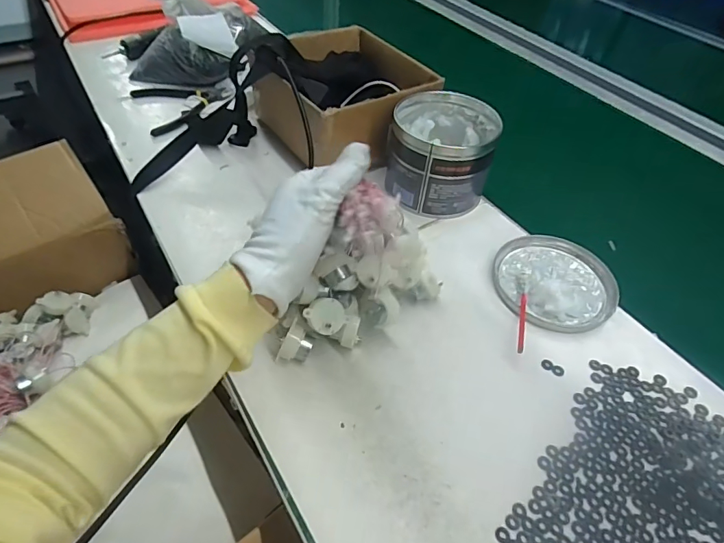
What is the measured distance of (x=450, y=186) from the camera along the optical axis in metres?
0.517

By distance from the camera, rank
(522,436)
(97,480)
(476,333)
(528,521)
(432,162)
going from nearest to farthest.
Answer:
(97,480), (528,521), (522,436), (476,333), (432,162)

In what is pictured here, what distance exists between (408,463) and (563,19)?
8.825ft

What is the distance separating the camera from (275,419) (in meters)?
0.371

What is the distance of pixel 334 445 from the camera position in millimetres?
359

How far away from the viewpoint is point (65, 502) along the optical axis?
0.265 m

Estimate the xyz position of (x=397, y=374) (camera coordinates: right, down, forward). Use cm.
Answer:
(3.2, 9.4, 40.6)

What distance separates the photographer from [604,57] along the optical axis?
2.229m

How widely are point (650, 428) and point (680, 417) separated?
0.104ft

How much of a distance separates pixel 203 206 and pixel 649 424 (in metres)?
0.520

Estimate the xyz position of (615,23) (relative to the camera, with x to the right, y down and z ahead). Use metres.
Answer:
(1.223, -1.197, 2.147)

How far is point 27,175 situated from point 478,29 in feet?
2.883

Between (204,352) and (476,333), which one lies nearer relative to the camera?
(204,352)

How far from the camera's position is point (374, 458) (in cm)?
35.3

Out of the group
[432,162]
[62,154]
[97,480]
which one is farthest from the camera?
[62,154]

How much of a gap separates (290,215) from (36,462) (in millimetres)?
214

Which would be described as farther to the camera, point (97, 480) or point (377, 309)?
point (377, 309)

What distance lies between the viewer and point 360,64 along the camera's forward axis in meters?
0.638

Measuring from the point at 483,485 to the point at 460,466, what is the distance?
2.1cm

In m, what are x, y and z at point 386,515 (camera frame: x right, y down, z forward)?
(0.018, 0.179, 0.326)

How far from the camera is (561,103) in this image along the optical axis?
847mm

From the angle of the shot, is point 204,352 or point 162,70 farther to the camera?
point 162,70

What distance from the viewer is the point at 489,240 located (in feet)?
1.706
